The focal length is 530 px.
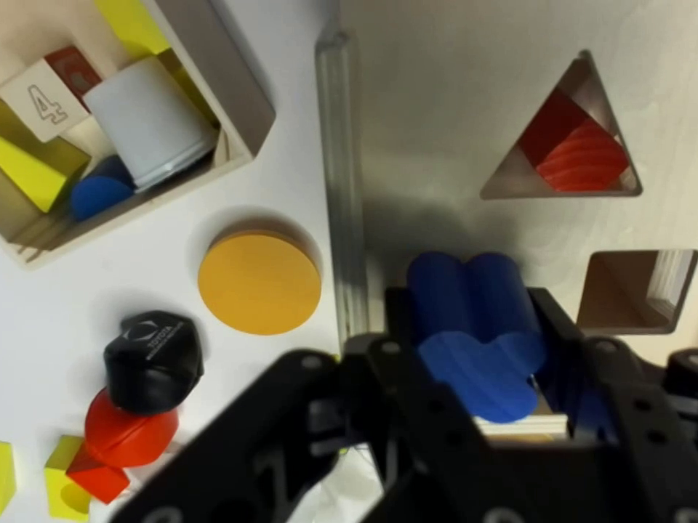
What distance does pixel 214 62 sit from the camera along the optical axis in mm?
226

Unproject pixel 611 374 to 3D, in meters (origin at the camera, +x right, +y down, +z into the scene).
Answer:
(0.055, 0.024, 0.109)

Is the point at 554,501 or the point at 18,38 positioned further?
the point at 18,38

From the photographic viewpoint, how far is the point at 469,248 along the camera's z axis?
0.548ft

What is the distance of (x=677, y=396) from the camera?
4.50 inches

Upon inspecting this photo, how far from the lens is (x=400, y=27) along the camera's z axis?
13.2cm

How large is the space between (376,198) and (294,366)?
0.061 m

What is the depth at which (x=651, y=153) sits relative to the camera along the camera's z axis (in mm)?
150

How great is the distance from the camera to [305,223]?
309mm

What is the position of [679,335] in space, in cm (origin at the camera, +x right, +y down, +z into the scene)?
(11.7, 2.6, 18.5)

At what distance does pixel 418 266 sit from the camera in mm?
164

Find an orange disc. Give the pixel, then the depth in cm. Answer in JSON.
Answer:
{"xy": [259, 282], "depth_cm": 31.0}

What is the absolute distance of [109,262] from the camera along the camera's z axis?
0.327 meters

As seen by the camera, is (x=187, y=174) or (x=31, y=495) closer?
(x=187, y=174)

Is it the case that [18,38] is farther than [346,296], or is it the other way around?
[18,38]

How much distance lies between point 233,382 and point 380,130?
0.277m

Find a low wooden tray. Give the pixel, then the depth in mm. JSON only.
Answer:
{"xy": [225, 88], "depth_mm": 225}

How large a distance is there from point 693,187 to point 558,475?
0.368 feet
